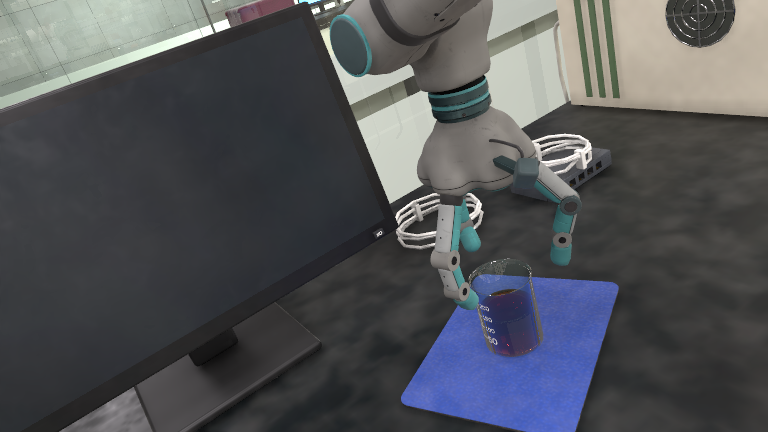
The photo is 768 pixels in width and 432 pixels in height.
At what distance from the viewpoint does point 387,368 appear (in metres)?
0.717

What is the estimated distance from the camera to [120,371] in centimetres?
67.5

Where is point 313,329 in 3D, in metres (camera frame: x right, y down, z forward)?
(-0.105, 0.170, 0.841)

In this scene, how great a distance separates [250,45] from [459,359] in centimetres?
47.6

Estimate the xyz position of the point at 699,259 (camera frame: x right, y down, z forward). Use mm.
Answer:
(409, 56, 729)

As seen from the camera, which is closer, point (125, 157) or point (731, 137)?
point (125, 157)

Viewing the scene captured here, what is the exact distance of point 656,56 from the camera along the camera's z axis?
1.122 metres

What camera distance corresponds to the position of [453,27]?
1.606 feet

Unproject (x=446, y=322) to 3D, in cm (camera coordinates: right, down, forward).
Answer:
(8.5, 14.5, 76.5)

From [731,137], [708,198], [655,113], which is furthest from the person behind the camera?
[655,113]

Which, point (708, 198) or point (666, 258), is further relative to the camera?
point (708, 198)

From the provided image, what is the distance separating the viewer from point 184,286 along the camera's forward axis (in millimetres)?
705

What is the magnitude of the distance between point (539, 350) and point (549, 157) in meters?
0.499

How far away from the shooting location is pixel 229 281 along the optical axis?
733mm

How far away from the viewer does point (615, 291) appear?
715 millimetres

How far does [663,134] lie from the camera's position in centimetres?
108.3

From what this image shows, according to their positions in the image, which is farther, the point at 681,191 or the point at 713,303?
the point at 681,191

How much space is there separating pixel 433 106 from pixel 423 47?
0.294ft

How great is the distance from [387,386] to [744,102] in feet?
2.774

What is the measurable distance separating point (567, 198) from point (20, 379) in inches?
24.68

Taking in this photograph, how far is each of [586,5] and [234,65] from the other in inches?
32.47

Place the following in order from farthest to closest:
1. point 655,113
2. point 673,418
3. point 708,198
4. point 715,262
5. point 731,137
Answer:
1. point 655,113
2. point 731,137
3. point 708,198
4. point 715,262
5. point 673,418

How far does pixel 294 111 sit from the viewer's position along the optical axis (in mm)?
759
